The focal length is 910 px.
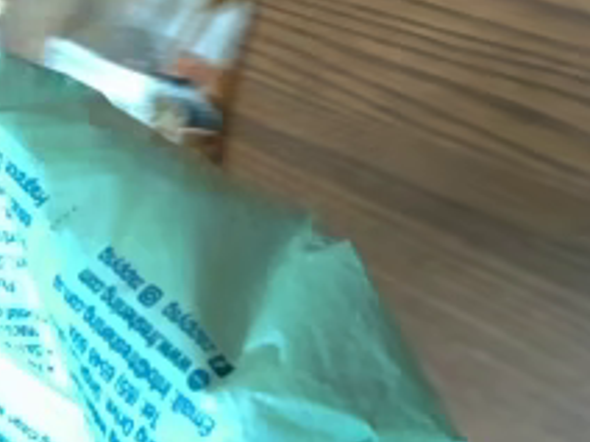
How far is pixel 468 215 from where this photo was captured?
28.6cm

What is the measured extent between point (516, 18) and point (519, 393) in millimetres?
113

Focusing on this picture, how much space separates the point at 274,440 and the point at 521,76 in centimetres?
21.6

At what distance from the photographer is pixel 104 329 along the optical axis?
84 millimetres

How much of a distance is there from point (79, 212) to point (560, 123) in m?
0.202

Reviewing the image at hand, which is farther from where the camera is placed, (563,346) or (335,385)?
(563,346)

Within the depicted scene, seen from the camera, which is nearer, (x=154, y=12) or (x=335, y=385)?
(x=335, y=385)

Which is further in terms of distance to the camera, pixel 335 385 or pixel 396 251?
pixel 396 251

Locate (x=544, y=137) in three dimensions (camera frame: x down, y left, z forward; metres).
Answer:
(-0.024, -0.071, 0.268)

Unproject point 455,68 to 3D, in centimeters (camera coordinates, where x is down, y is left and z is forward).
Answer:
(-4.7, -4.8, 28.2)

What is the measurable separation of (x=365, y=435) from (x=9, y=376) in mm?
48

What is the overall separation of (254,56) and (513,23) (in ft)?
0.323

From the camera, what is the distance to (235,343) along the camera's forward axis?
8.0 cm

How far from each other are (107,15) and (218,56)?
0.149 feet

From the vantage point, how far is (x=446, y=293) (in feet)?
0.967

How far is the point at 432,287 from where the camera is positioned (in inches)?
11.70

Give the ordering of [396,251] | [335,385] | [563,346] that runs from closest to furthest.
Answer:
1. [335,385]
2. [563,346]
3. [396,251]

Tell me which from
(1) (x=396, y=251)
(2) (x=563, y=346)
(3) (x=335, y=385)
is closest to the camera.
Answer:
(3) (x=335, y=385)

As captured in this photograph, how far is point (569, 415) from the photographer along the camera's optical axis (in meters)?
0.275

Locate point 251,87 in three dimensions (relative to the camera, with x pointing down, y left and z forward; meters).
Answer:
(-0.049, 0.016, 0.331)

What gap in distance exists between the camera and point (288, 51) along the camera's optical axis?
0.320 metres

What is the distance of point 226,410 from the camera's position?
0.243 feet

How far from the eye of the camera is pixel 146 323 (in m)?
0.082
